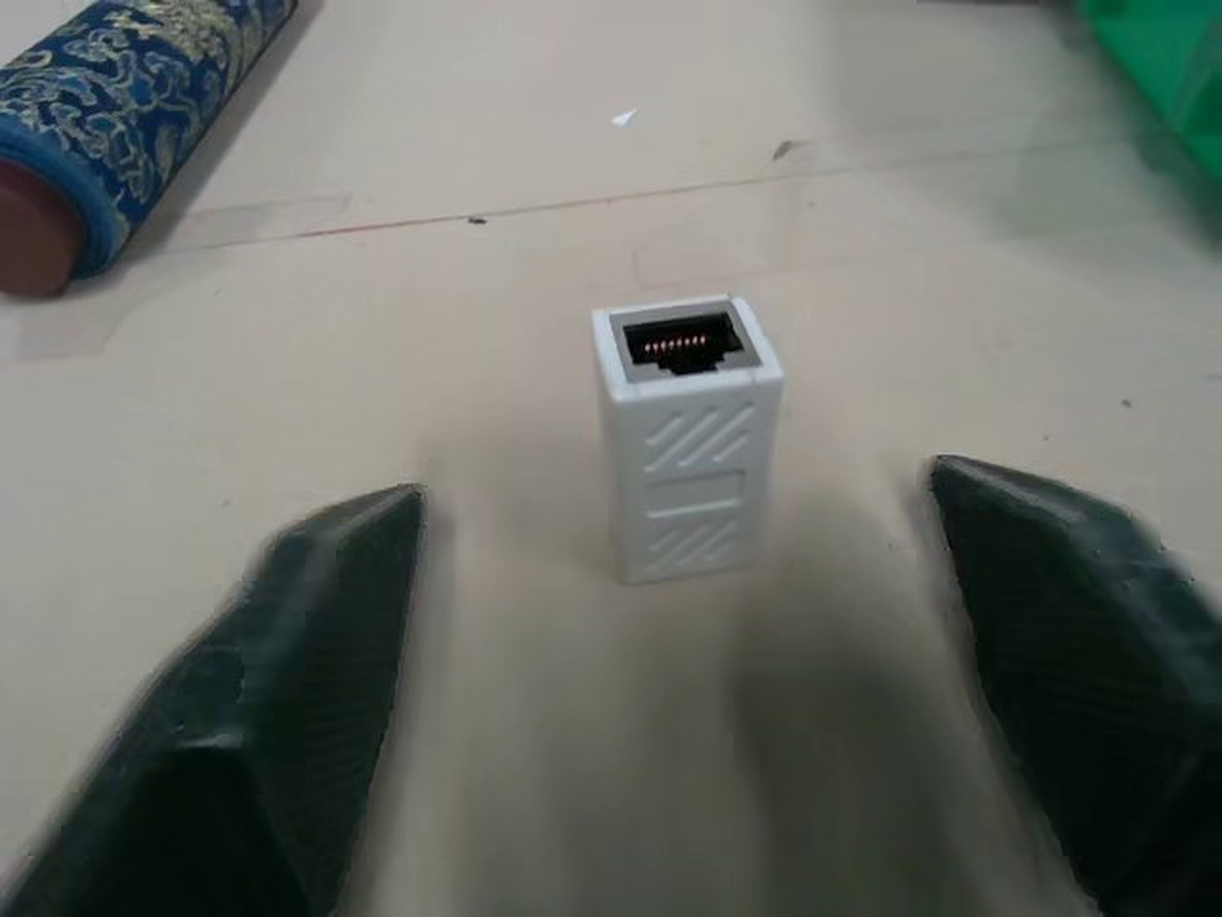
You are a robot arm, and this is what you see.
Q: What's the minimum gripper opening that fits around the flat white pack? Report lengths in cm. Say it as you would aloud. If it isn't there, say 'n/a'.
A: n/a
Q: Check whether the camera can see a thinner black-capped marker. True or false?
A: False
Q: Can you see the white coupler? True or false?
A: True
